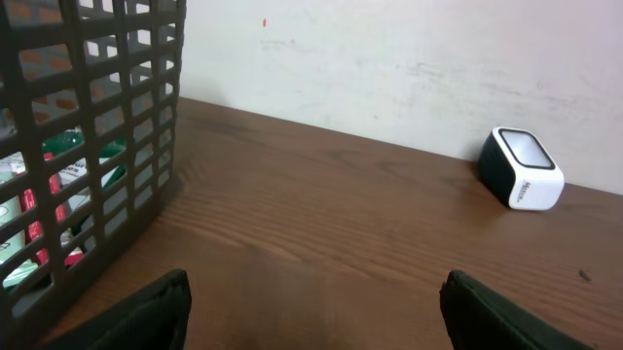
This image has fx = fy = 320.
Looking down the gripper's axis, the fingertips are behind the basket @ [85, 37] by 11.4 cm.
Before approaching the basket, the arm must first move 12.3 cm to the left and 6.5 cm up.
